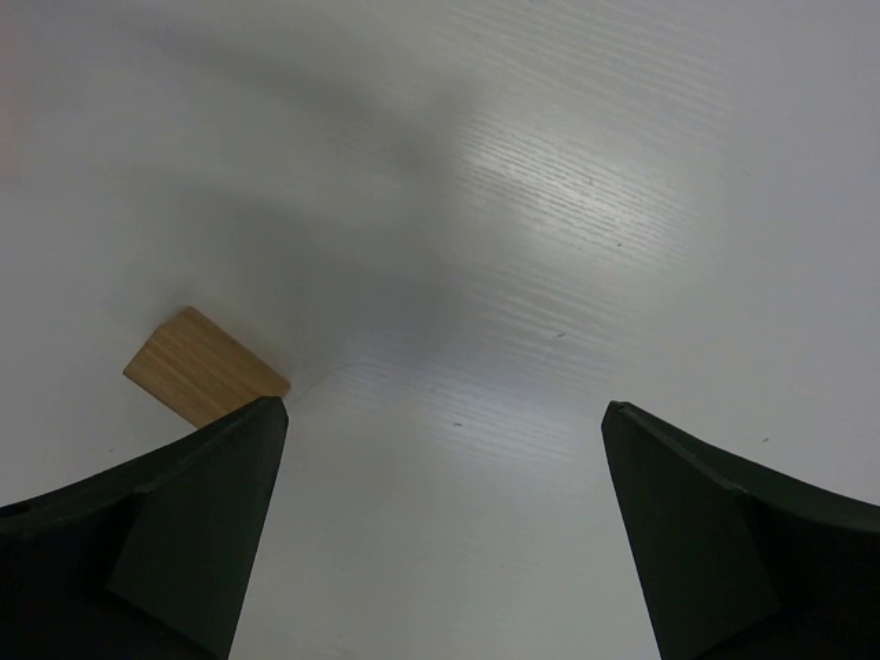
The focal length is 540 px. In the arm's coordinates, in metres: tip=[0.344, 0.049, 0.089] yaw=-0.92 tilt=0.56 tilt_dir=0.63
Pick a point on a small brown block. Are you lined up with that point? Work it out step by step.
Small brown block: pixel (190, 365)
Going straight down, the gripper lands at: (438, 318)
Error right in the picture ~ -0.104 m
Error up in the picture ~ -0.013 m
Picture right, in the arm's axes = (cos(yaw), sin(yaw)) = (cos(-0.92), sin(-0.92)) = (0.606, -0.796)
Picture up, in the arm's axes = (-sin(yaw), cos(yaw)) = (0.796, 0.606)
Move = error right * picture right + error up * picture up = -0.104 * (0.606, -0.796) + (-0.013) * (0.796, 0.606) = (-0.073, 0.075) m
New position = tip + move = (0.344, 0.049) + (-0.073, 0.075) = (0.271, 0.124) m
Distance to move = sqrt((-0.073)**2 + 0.075**2) = 0.105 m
Lined up (within 0.02 m)? 0.105 >= 0.02, so no
